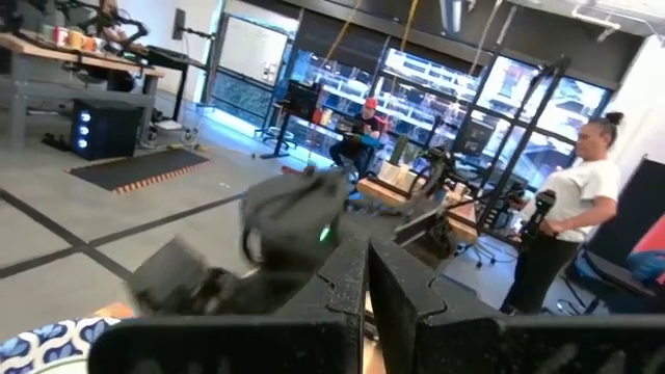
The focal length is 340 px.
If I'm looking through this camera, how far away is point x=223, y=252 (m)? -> ~2.38 m
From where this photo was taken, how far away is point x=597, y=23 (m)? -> ~4.04 m
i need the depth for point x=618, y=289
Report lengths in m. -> ~2.71 m
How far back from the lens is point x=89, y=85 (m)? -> ~3.10 m
